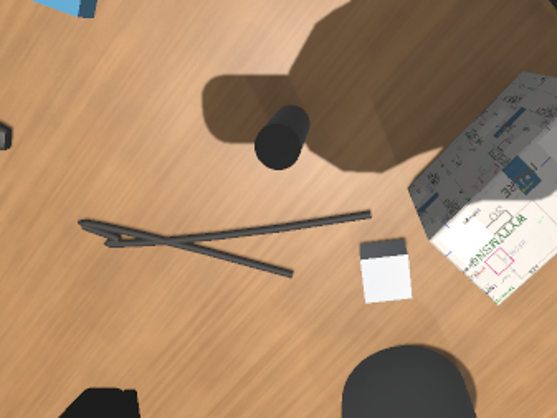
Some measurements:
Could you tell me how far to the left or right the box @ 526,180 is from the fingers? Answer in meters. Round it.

Right by 0.07 metres

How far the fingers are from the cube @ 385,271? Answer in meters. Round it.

About 0.22 metres

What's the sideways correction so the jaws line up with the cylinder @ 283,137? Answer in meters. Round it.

Left by 0.03 metres

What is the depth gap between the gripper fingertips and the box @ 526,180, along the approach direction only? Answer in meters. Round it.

About 0.14 metres

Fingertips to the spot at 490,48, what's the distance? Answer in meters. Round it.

About 0.26 metres

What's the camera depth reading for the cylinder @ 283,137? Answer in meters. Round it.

About 0.26 metres

